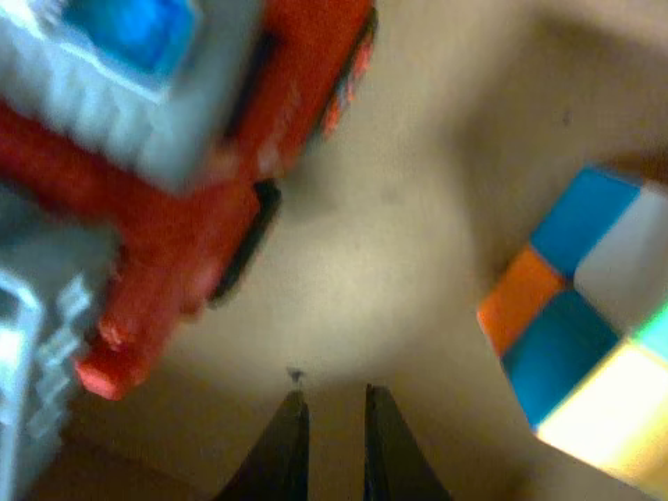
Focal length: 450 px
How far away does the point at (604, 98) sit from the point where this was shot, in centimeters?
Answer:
Roughly 11.2 cm.
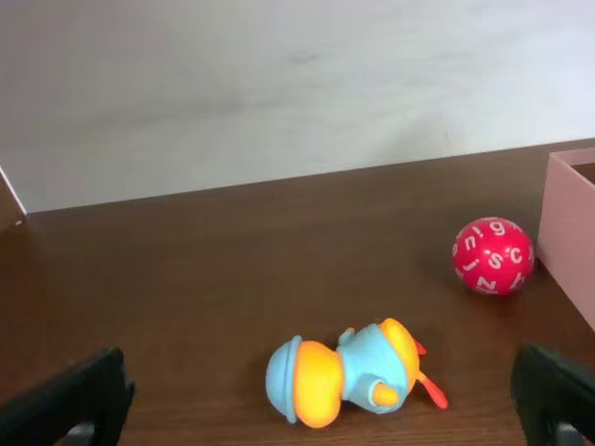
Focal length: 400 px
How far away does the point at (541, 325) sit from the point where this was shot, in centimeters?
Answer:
Roughly 29.7 cm.
